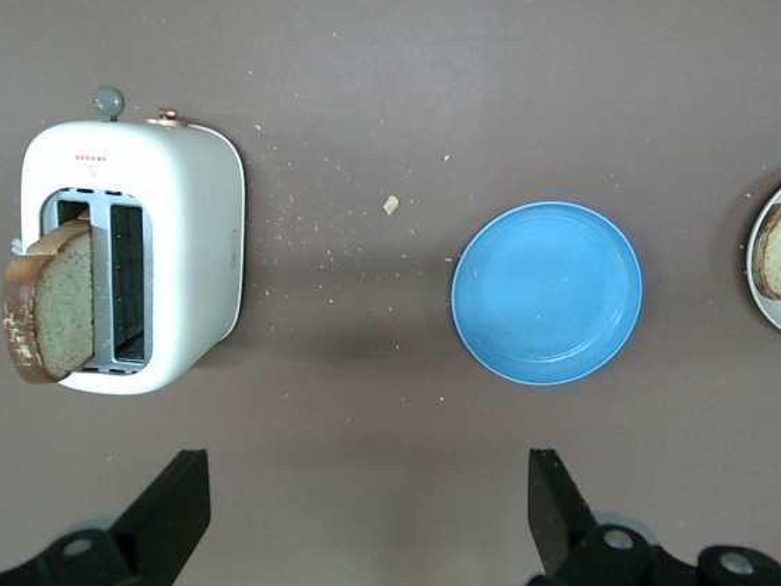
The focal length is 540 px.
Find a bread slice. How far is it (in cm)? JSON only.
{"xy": [46, 295], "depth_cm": 36.9}
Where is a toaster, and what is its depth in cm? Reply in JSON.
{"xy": [158, 181], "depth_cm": 41.0}
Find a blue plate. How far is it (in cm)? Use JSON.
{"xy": [547, 281], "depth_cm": 57.9}
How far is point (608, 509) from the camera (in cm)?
63.8
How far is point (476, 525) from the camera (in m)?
0.644
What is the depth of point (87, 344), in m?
0.431
